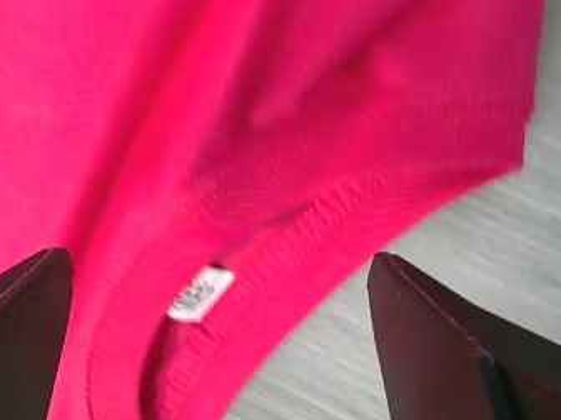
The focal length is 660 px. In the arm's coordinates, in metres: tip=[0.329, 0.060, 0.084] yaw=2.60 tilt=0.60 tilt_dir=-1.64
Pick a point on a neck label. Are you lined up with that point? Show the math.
Neck label: at (199, 289)
Going straight down, the gripper lands at: (274, 185)
Error right in the picture ~ -0.027 m
Error up in the picture ~ -0.045 m
Picture right, in the arm's axes = (cos(yaw), sin(yaw)) = (cos(2.60), sin(2.60)) = (-0.857, 0.516)
Picture up, in the arm's axes = (-sin(yaw), cos(yaw)) = (-0.516, -0.857)
Move = error right * picture right + error up * picture up = -0.027 * (-0.857, 0.516) + (-0.045) * (-0.516, -0.857) = (0.046, 0.025) m
Goal = tip + move = (0.329, 0.060) + (0.046, 0.025) = (0.375, 0.085) m
Length of the move = sqrt(0.046**2 + 0.025**2) = 0.052 m
Lined up (within 0.02 m)? 0.052 >= 0.02, so no
